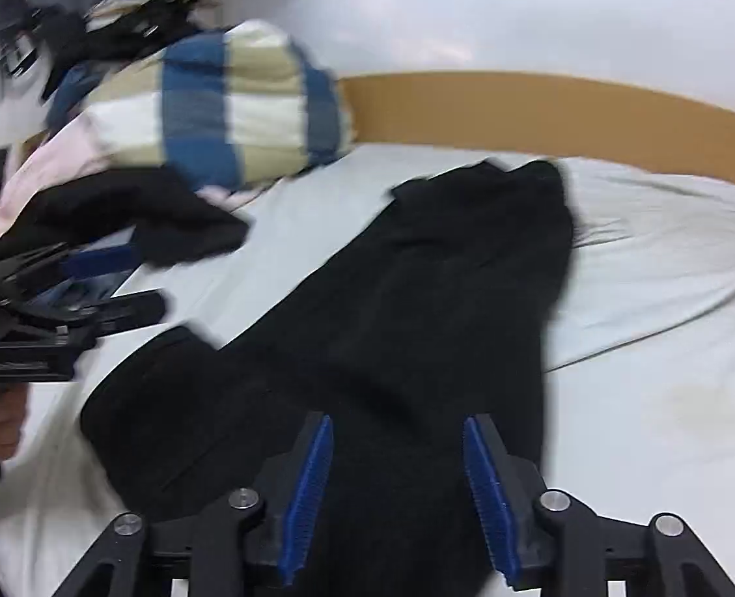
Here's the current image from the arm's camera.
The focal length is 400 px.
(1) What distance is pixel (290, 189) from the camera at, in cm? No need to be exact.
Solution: 80 cm
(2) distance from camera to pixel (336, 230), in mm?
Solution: 549 mm
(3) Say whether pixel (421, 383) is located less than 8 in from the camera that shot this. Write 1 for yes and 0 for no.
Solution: 0
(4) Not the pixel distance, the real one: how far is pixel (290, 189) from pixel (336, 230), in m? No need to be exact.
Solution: 0.31 m
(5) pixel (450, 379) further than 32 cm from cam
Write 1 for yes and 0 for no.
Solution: 0
